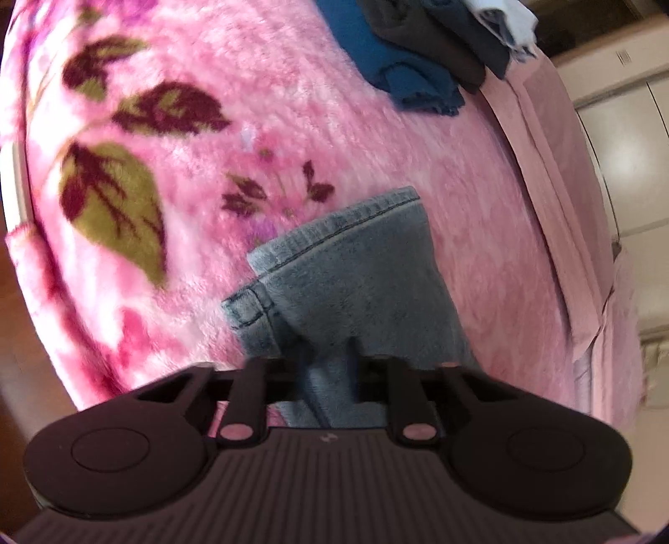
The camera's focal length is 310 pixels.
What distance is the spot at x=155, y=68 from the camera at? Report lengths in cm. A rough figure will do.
13 centimetres.
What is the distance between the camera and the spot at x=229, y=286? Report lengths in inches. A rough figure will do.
The depth is 6 inches.
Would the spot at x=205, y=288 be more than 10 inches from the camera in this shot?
no
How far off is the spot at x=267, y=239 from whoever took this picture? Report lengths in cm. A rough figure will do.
Close to 17 centimetres.
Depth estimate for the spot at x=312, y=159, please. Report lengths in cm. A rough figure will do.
Roughly 20 centimetres.
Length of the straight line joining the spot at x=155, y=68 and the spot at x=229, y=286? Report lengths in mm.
About 137 millimetres.
